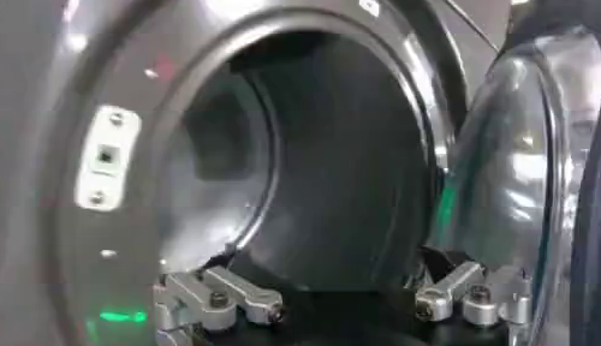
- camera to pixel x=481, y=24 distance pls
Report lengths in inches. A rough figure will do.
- 25 inches
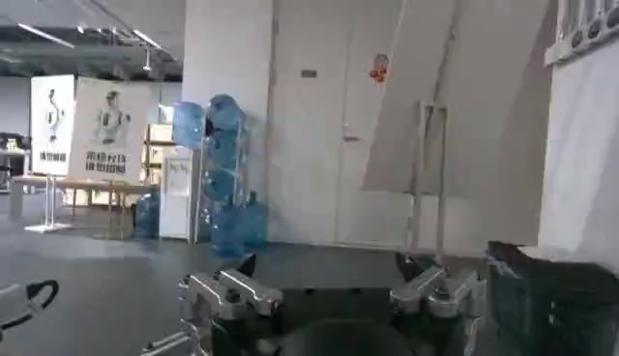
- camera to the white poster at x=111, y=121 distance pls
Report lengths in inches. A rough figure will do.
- 95 inches
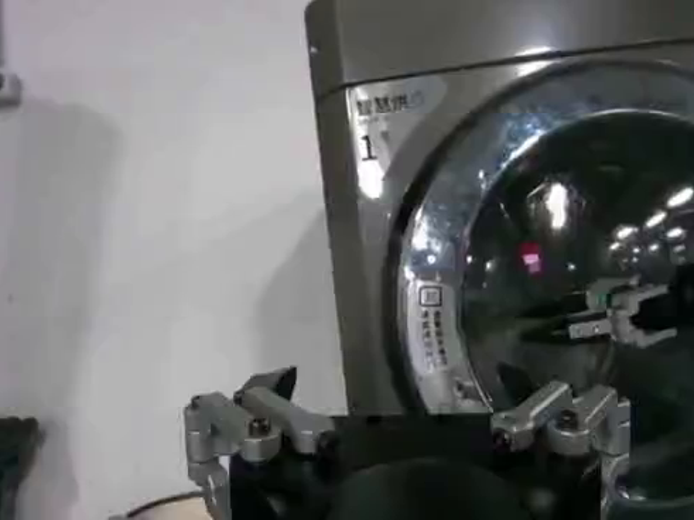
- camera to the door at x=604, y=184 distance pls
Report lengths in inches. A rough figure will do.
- 23 inches
